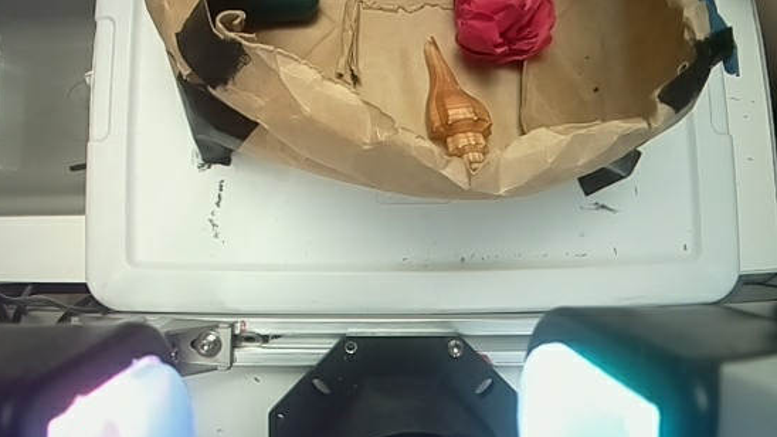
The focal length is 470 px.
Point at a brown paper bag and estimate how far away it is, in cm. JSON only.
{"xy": [323, 98], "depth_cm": 16.4}
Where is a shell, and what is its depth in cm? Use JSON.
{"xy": [460, 122], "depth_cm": 25.6}
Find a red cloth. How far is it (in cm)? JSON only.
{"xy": [504, 16], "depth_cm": 23.9}
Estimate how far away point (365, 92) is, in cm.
28.4
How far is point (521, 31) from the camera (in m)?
0.26
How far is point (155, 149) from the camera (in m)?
0.29
